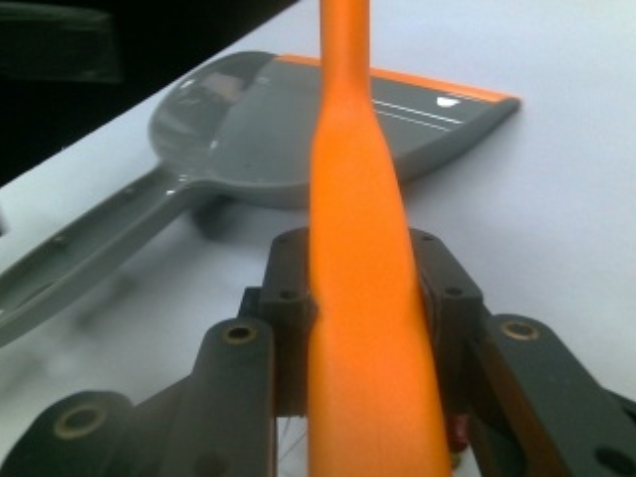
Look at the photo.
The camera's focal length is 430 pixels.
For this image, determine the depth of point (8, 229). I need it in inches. 10.1
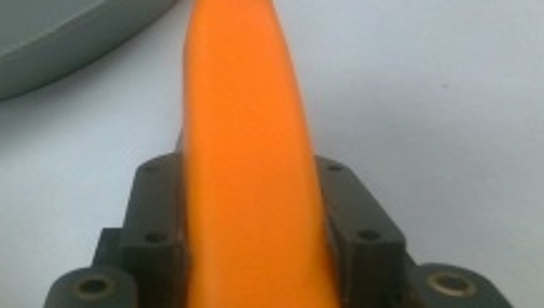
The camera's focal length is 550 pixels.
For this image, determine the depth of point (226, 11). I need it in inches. 3.7
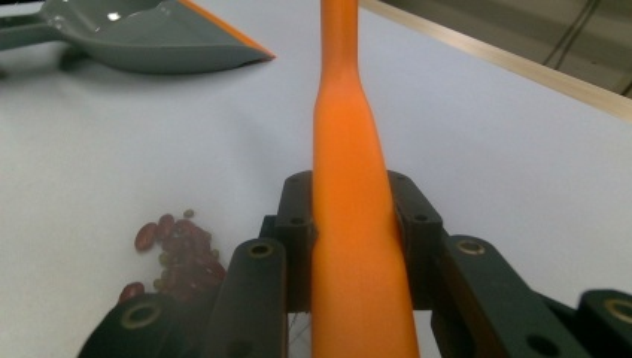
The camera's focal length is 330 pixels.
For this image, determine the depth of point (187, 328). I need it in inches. 2.3
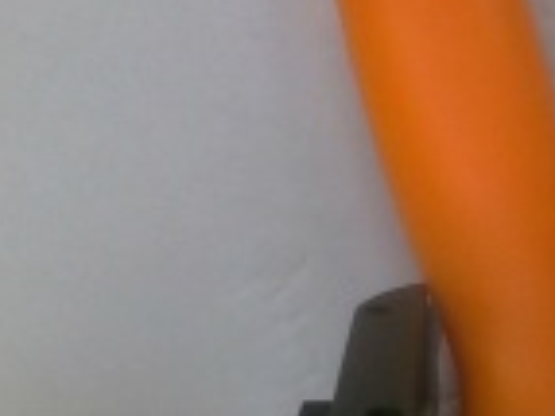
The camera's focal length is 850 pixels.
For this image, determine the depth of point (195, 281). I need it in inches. 5.0
